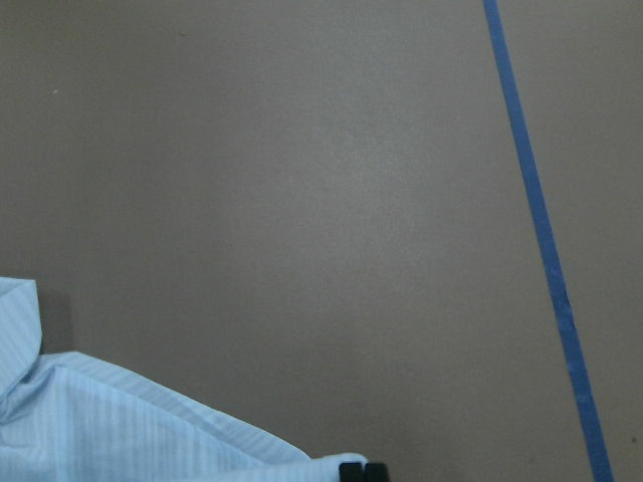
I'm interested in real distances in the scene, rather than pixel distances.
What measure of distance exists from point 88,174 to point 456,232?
0.216 metres

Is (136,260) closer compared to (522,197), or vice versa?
(136,260)

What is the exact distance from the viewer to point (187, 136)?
0.282 m

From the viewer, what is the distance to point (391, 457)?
22.5 centimetres

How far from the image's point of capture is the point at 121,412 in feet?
0.735

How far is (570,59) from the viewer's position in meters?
0.320

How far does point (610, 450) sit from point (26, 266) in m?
0.317

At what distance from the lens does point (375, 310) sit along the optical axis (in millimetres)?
251

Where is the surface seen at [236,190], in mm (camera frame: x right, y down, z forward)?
(-50, -29, 271)

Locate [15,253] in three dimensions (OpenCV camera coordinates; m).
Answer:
(-0.166, 0.008, 0.250)

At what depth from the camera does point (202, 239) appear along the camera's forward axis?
25.9cm

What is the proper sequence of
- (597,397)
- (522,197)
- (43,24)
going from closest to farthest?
(597,397) < (522,197) < (43,24)

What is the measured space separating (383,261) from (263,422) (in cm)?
10.5

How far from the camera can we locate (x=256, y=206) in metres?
0.268

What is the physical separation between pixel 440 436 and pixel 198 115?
22.8 centimetres

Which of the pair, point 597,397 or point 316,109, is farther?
point 316,109

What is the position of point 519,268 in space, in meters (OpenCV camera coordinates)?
(0.112, 0.017, 0.264)

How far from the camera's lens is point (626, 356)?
24.9 centimetres

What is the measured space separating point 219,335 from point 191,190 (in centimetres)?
8.6

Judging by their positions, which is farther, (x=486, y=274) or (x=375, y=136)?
(x=375, y=136)

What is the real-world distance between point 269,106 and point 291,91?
18 millimetres

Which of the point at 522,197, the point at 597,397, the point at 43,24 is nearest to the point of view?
the point at 597,397

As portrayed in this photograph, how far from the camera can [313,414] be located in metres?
0.230
